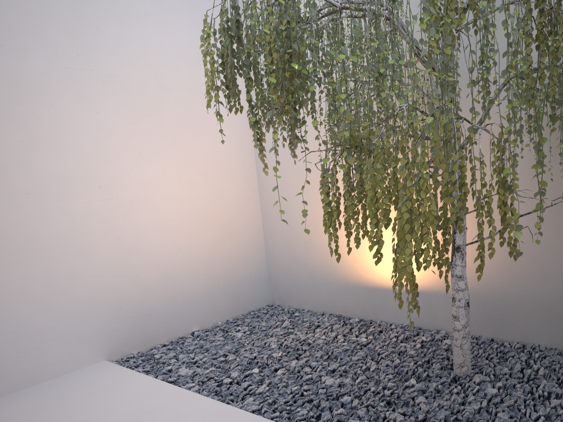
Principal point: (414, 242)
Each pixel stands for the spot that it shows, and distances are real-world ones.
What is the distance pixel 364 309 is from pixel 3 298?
92.3 inches

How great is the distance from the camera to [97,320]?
10.6ft

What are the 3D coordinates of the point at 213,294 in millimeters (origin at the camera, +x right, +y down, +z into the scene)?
(-1697, 453, 3982)

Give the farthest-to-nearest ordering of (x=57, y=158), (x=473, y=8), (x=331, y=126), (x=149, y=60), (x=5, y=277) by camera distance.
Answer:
(x=149, y=60) → (x=57, y=158) → (x=5, y=277) → (x=331, y=126) → (x=473, y=8)

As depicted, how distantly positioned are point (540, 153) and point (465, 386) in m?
1.34

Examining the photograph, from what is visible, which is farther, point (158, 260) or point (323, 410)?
point (158, 260)

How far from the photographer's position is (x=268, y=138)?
13.6 feet

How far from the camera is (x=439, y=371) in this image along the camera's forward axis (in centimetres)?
280

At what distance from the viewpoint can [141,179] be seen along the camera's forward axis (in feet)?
11.3

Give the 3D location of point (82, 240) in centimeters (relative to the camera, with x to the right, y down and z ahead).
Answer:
(-223, -1, 314)

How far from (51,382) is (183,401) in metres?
1.11

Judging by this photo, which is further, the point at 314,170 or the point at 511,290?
the point at 314,170

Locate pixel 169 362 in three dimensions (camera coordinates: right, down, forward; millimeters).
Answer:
(-1676, 842, 3224)

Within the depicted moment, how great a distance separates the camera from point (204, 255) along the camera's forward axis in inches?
153

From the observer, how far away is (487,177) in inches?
120

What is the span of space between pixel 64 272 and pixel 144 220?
24.5 inches

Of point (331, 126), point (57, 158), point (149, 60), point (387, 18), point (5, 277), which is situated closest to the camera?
point (387, 18)

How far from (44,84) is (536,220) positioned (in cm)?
324

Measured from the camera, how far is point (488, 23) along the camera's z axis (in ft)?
4.96

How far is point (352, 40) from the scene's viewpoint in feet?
5.67

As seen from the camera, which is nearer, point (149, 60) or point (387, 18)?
point (387, 18)

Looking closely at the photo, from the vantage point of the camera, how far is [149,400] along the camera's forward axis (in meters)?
2.63

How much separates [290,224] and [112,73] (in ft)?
5.62
